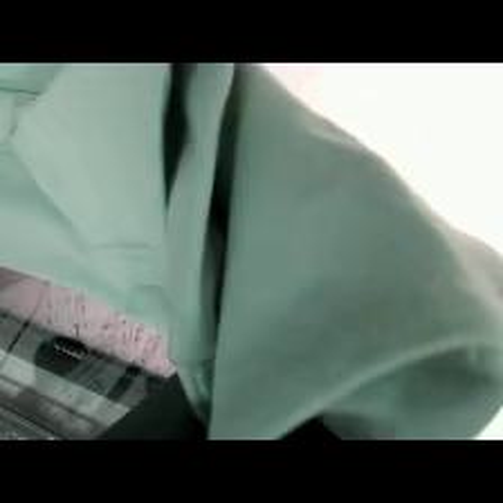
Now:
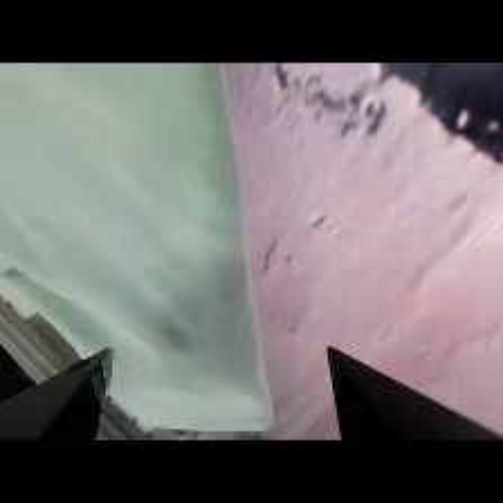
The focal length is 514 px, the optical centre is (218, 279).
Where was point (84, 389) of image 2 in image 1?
on the gripper
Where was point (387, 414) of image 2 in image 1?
on the gripper
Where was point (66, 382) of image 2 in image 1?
on the gripper
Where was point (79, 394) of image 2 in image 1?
on the gripper
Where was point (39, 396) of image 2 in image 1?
on the gripper
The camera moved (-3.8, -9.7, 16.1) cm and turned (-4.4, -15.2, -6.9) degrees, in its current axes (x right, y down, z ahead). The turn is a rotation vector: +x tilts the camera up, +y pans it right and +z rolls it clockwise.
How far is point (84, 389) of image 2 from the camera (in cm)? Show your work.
In image 1: it moves with the camera, so can't triangulate
Estimated depth ~ 16.7 cm
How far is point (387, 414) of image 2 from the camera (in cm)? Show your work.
In image 1: it moves with the camera, so can't triangulate
Estimated depth ~ 14.3 cm
